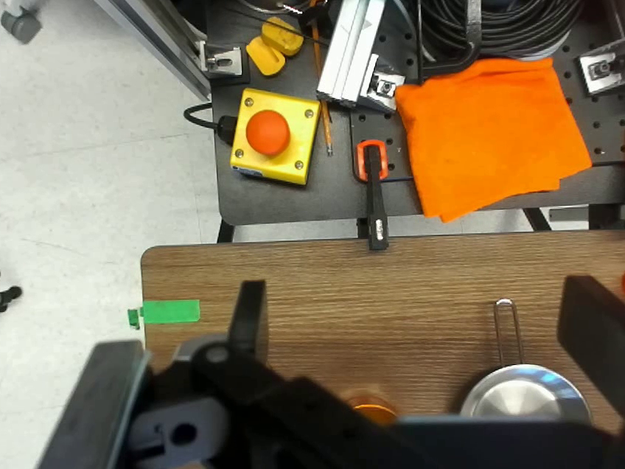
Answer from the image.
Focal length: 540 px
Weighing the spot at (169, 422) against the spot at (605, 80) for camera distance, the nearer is the spot at (169, 422).
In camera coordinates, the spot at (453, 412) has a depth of 56.3 cm.
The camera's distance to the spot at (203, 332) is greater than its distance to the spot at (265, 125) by 11.1 cm.
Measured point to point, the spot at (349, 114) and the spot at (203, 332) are 27.2 cm apart.
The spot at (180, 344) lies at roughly 57.1 cm from the camera.
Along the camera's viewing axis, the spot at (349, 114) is 54.1 cm out.
